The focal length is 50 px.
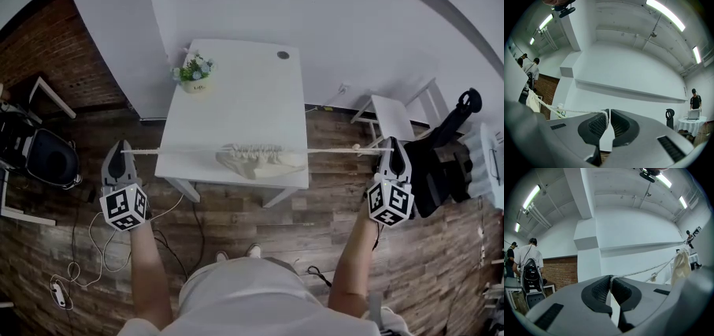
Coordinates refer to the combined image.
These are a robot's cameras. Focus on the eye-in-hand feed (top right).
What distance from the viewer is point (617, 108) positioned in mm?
918

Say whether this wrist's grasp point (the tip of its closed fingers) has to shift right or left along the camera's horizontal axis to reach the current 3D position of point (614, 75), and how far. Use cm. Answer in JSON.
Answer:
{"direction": "right", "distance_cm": 10.0}

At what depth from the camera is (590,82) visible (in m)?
0.940

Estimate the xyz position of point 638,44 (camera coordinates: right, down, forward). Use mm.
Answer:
(988, -1402, 1342)

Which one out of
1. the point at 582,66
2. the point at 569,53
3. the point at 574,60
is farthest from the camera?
the point at 569,53

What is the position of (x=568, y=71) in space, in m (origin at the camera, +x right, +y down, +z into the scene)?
(-0.846, -0.250, 0.819)

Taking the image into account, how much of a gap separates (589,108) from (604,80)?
619mm

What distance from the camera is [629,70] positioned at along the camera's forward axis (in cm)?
105.2

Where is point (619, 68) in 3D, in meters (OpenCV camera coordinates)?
(0.210, -0.344, 1.056)

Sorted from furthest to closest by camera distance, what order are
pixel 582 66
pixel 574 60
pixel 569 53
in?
pixel 569 53, pixel 582 66, pixel 574 60

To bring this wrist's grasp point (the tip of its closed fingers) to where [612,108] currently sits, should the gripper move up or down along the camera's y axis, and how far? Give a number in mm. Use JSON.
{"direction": "down", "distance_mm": 424}

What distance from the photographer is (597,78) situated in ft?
3.106

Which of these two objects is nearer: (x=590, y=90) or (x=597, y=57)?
(x=590, y=90)

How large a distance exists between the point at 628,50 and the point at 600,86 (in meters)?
1.397

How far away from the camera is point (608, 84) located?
0.919 metres

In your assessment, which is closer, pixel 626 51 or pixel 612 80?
pixel 612 80

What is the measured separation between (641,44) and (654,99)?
6.069 feet

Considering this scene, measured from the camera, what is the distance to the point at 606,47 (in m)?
1.335

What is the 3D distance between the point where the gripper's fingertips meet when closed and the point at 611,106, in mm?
904

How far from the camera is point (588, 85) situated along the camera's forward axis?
1.045 meters

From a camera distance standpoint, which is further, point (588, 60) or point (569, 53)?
point (569, 53)

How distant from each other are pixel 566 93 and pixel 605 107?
0.814 m

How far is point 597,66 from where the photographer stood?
41.18 inches

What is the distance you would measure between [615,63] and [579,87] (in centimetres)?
98.3

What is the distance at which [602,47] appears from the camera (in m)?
1.328

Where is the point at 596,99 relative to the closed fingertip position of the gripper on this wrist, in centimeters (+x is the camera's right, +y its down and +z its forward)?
(-26.9, 26.7, 84.5)

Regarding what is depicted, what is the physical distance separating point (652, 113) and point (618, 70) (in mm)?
1317
